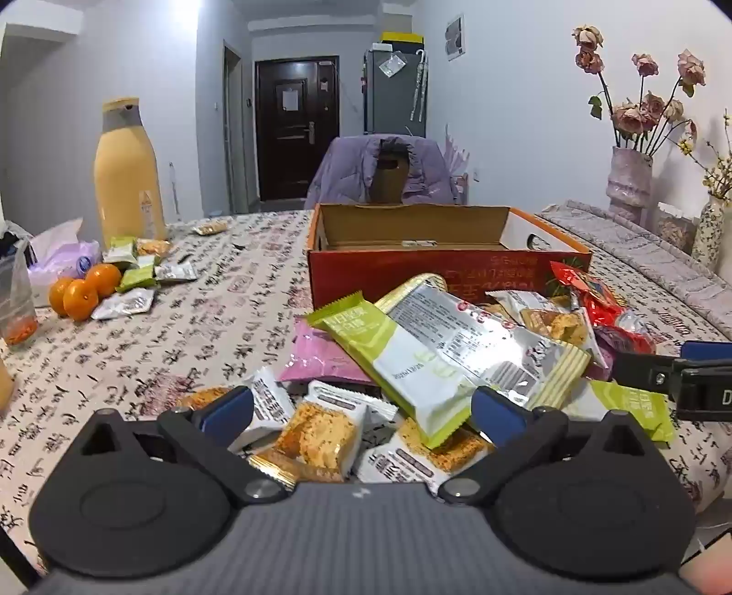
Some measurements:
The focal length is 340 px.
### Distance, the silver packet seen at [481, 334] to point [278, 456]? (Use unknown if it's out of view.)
15.7 cm

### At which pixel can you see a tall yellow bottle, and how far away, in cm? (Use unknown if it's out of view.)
[128, 174], 48.6 cm

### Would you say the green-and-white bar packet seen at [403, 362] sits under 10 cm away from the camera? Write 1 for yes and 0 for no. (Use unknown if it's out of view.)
0

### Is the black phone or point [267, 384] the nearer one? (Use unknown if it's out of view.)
unknown

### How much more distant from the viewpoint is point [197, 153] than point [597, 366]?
213.1 cm

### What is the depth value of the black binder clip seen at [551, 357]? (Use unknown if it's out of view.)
unknown

